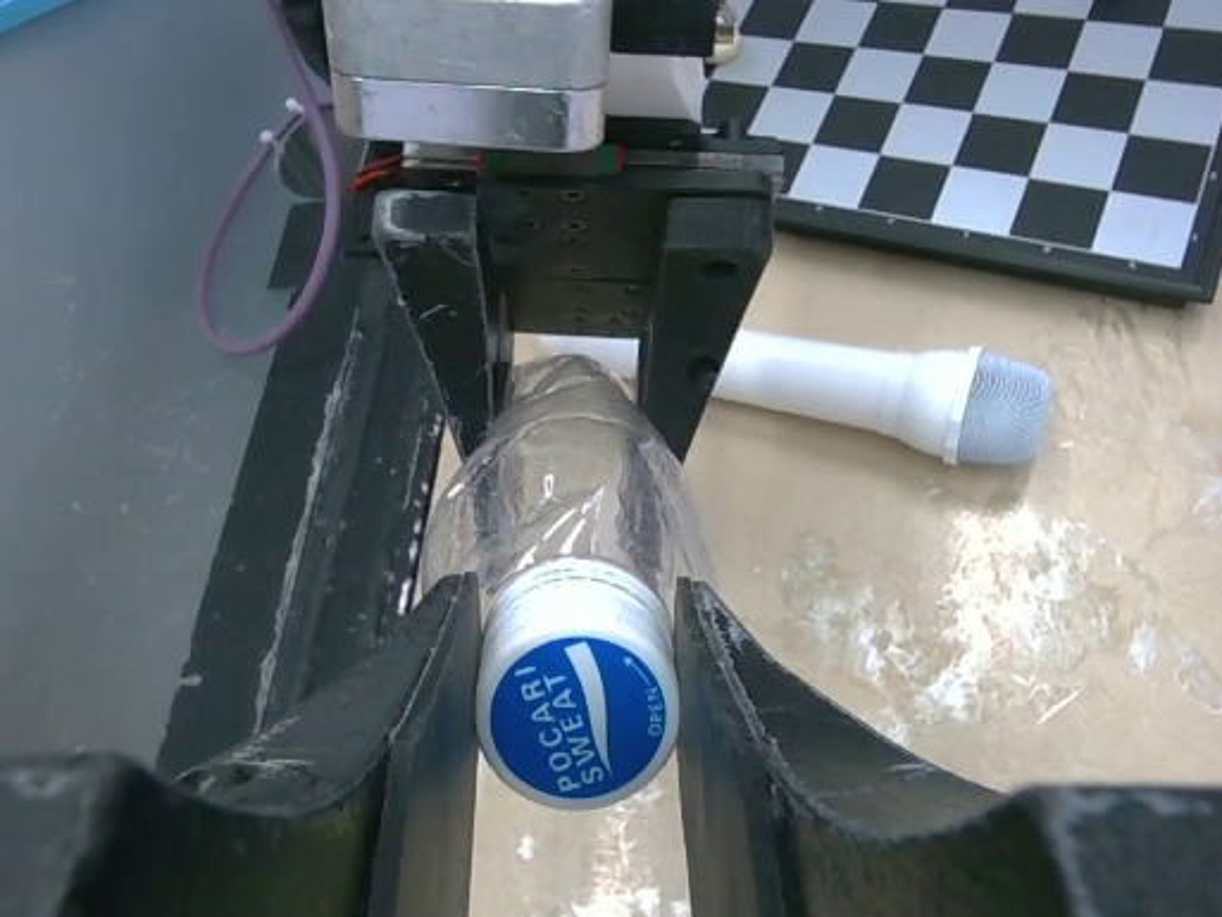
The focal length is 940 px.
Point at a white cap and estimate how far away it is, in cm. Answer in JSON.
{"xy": [580, 680], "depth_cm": 12.7}
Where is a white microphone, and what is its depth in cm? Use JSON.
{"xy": [970, 406], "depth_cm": 36.8}
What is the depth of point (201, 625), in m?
0.461
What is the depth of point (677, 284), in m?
0.199
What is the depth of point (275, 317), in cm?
54.2
